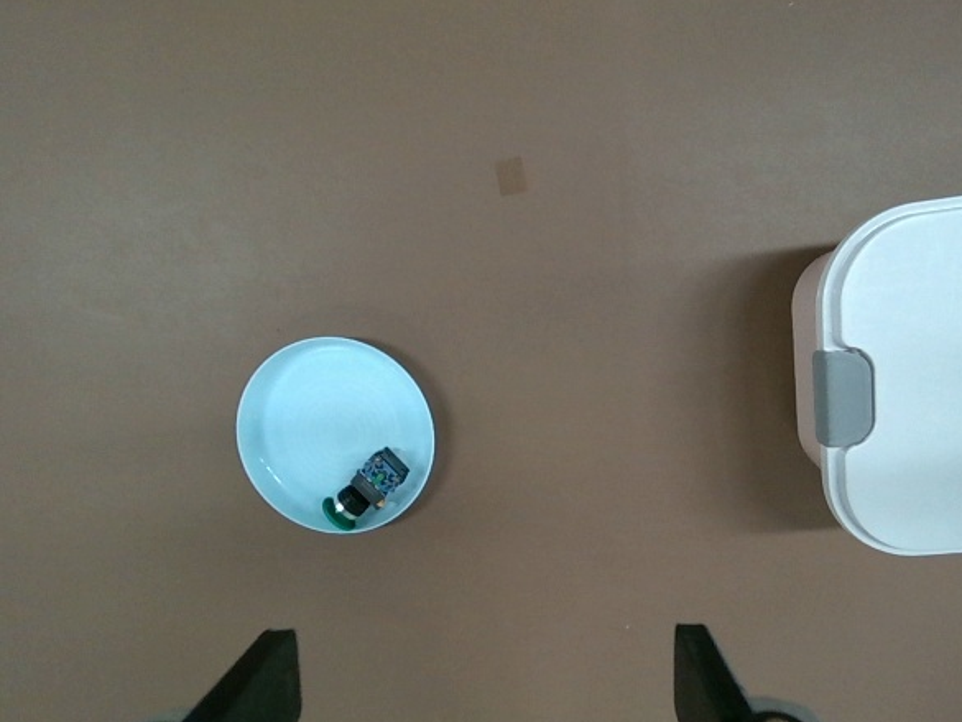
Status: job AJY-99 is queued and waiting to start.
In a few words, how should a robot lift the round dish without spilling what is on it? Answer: Grip the rim and keep it level.
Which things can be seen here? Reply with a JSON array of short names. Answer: ["round pale blue plate", "small electrical-looking part with a green end", "white lidded container with a grey latch", "dark gripper fingers", "small tan square on the surface"]
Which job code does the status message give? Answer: The job code is AJY-99.
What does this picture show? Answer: A top-down view of a brown surface with a small electrical-looking part on a round pale plate, a white lidded container at the right, and two dark gripper fingers at the bottom edge.
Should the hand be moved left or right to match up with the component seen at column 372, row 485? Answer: Left.
